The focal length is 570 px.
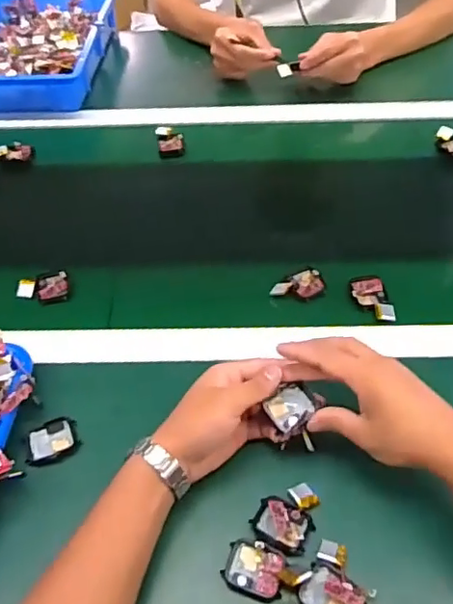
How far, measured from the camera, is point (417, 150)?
2.573 ft

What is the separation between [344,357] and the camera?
444 mm

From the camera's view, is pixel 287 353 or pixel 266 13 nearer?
pixel 287 353

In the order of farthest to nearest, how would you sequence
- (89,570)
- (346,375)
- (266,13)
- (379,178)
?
1. (266,13)
2. (379,178)
3. (346,375)
4. (89,570)

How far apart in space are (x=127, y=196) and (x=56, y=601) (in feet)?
1.86

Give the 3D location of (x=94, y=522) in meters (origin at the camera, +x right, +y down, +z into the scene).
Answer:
(-0.095, 0.160, 0.412)

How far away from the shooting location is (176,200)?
32.71 inches

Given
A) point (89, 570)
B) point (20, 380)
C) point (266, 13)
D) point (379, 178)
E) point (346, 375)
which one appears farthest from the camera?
point (266, 13)

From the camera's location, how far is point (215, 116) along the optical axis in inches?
38.44

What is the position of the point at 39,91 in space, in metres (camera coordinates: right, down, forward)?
(-0.273, -0.309, 0.840)

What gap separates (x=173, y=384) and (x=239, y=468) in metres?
0.12

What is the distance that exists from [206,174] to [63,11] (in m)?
0.52

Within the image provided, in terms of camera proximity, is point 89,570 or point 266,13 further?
point 266,13

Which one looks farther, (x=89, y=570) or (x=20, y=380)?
(x=20, y=380)

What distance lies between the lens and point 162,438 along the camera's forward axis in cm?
44.9

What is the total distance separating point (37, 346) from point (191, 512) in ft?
0.88

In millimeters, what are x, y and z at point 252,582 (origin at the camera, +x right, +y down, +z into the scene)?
(19, 213, 428)

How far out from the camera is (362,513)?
1.510ft

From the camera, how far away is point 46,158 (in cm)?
81.3

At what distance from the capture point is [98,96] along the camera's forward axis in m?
0.94

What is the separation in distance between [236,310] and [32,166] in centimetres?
36.5

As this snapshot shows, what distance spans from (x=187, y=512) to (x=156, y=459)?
60 millimetres

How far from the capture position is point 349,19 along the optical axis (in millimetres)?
1123
